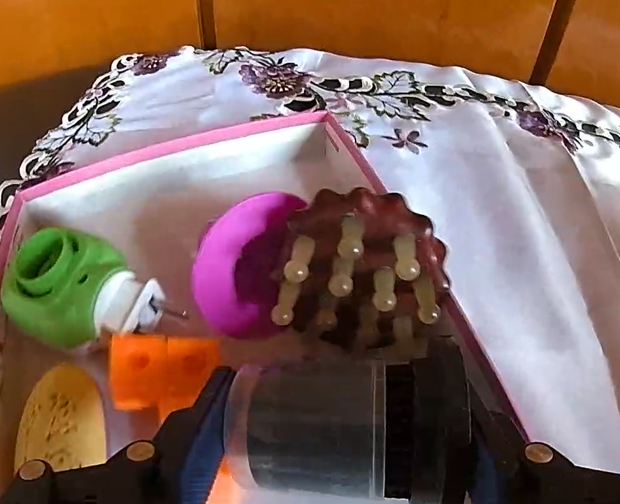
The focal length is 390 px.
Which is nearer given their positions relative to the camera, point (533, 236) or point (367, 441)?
point (367, 441)

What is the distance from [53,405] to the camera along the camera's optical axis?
0.350 feet

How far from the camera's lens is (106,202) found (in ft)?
0.635

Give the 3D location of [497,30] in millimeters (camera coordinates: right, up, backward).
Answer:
(193, 240, -333)

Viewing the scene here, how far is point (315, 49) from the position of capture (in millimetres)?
374

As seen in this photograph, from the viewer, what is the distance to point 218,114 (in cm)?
25.2

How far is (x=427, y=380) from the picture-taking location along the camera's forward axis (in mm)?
89

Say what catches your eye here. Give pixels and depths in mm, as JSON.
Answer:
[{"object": "pink tray", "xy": [163, 157], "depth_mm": 192}, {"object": "dark jar", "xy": [341, 431], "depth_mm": 89}]

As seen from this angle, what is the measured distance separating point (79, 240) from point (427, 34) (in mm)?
373

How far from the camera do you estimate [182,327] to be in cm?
14.7

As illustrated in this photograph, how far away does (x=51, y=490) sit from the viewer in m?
0.057

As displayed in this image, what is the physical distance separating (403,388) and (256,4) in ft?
1.255

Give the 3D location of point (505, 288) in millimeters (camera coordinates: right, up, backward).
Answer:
(94, -17, -172)

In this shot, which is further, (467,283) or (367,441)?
(467,283)

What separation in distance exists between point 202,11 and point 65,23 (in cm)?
17.1

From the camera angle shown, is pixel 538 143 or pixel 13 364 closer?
pixel 13 364

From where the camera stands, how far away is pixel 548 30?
0.321 metres

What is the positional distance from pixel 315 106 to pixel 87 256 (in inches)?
7.46
